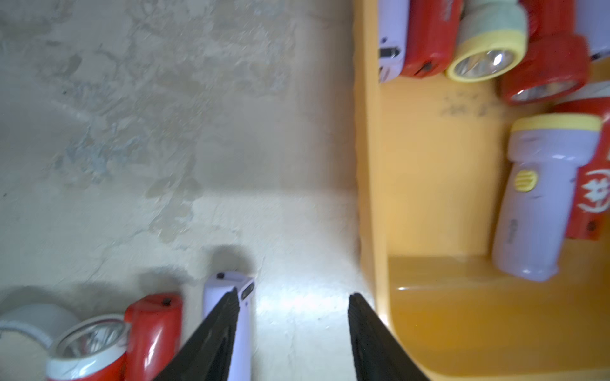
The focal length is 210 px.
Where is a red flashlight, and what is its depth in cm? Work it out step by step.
Position in the image: (433, 15)
Opposite edges: (407, 34), (455, 41)
Apparent size = √((455 − 407)² + (41 − 34)²) = 49 px
Physical size ≈ 3.4 cm
Depth = focal length × physical size ÷ apparent size = 210 × 3.4 ÷ 49 = 14.6 cm
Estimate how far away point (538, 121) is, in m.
0.17
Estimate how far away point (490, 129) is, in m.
0.19
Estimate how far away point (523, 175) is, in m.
0.18
